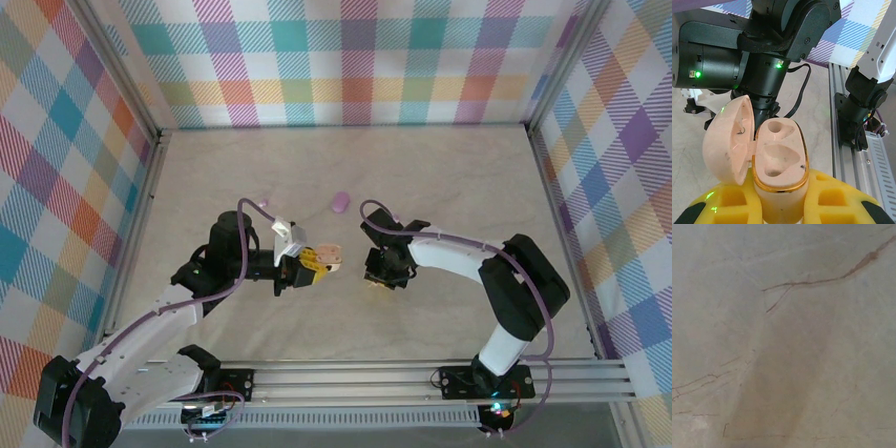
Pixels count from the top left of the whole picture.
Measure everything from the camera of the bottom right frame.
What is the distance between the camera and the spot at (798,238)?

8 centimeters

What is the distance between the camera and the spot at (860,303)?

8 centimeters

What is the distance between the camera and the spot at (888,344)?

8 centimeters

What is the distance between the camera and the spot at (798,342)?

8 centimeters

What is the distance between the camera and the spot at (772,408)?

9 centimeters

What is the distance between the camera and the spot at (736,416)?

9 centimeters

